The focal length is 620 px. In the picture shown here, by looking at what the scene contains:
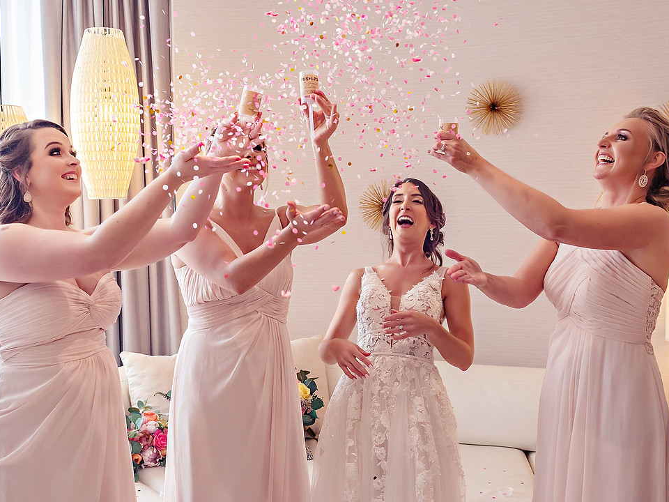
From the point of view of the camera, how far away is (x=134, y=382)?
123 inches

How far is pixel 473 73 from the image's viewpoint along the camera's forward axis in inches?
133

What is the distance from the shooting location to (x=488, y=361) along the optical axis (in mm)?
3466

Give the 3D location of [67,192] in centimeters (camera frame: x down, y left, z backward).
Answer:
(-16, 75, -173)

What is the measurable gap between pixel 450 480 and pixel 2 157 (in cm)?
169

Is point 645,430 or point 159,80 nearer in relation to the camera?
point 645,430

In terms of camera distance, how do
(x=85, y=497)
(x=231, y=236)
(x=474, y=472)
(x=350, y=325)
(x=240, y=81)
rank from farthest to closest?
(x=240, y=81), (x=474, y=472), (x=350, y=325), (x=231, y=236), (x=85, y=497)

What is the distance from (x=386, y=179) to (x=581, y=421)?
2.00 metres

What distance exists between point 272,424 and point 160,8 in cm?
297

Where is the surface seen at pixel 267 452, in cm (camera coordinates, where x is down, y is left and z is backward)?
(59, 20, -182)

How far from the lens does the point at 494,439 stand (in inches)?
122

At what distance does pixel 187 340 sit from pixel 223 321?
0.14m

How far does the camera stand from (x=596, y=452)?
5.67ft

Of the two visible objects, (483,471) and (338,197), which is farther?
(483,471)

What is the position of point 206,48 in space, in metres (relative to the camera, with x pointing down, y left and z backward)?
(-1.20, 0.76, -3.68)

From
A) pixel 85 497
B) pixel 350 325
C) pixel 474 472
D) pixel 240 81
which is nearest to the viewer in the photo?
pixel 85 497

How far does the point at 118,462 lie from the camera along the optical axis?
67.6 inches

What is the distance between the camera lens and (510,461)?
2913 mm

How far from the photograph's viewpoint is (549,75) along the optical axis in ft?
10.8

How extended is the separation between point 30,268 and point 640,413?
5.45 ft

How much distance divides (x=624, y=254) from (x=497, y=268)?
164cm

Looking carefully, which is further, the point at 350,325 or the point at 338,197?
the point at 350,325

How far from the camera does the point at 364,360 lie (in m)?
2.10
